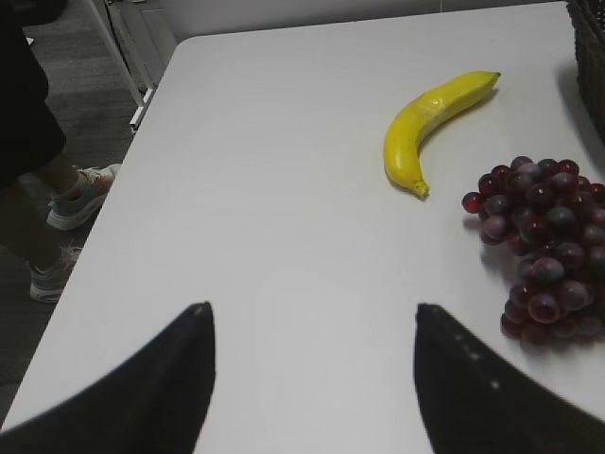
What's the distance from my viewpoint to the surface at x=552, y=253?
approximately 29.7 cm

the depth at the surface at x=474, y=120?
approximately 49.4 cm

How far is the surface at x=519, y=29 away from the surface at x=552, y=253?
approximately 40.4 cm

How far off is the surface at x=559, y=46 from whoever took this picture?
approximately 55.5 cm

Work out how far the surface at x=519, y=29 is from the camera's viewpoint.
approximately 58.8 cm

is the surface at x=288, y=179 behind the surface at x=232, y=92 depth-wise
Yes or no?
no

